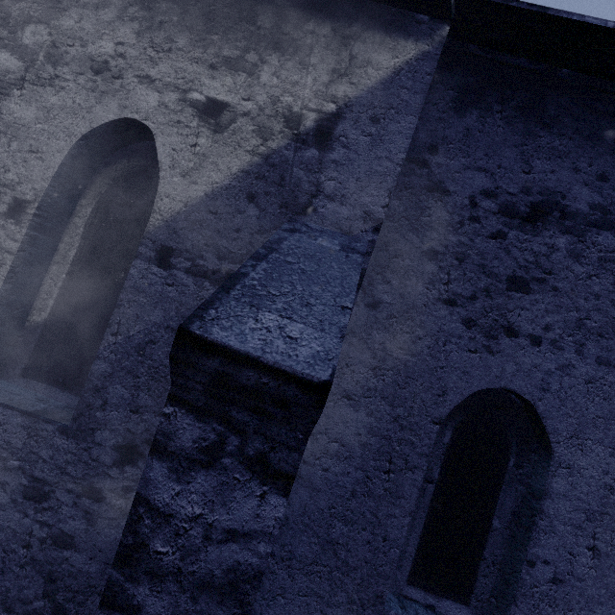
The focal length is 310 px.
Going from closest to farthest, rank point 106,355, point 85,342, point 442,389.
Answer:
1. point 106,355
2. point 442,389
3. point 85,342

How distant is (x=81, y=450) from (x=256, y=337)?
2248mm

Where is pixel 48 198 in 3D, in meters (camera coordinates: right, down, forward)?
(-2.37, -1.00, 2.81)

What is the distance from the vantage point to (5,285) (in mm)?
2713

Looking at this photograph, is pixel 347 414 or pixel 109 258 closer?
pixel 347 414

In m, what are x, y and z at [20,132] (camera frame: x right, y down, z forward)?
(-2.64, -1.61, 2.83)

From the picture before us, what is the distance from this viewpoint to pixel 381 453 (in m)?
2.75

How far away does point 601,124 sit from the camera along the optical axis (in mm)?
2938

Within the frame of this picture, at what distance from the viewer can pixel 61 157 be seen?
2783 mm

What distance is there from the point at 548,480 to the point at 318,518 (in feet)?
6.62

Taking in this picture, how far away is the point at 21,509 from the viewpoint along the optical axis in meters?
2.48

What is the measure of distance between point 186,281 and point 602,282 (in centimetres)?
372

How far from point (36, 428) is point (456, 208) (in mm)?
4159

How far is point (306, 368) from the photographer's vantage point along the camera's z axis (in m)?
1.26

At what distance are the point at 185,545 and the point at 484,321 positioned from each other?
2762mm

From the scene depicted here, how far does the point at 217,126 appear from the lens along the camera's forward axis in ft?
9.00

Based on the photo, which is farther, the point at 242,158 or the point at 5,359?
the point at 5,359

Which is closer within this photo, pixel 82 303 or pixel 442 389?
pixel 442 389

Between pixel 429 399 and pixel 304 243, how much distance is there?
1794 mm

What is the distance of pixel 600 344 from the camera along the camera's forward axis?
9.01 feet

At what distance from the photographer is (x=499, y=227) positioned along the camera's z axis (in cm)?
289

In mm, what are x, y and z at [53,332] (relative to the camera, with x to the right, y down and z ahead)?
(-2467, 247, 2984)

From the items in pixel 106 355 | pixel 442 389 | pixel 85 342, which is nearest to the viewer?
pixel 106 355
